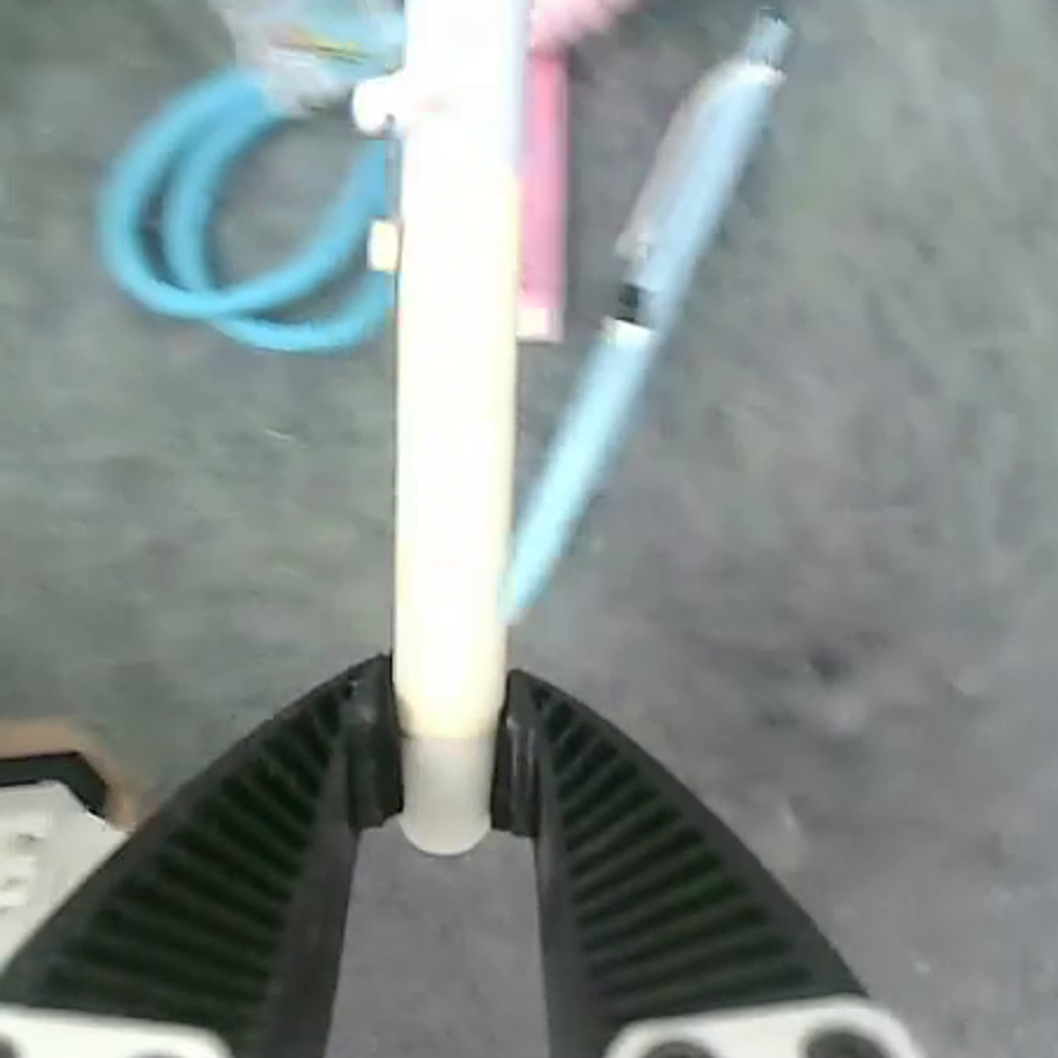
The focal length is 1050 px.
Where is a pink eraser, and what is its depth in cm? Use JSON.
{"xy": [552, 75], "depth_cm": 21.6}
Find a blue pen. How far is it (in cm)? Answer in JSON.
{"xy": [713, 136], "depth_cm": 23.5}
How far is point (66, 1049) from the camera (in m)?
0.07
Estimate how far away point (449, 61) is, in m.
0.10
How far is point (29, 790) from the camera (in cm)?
23.2
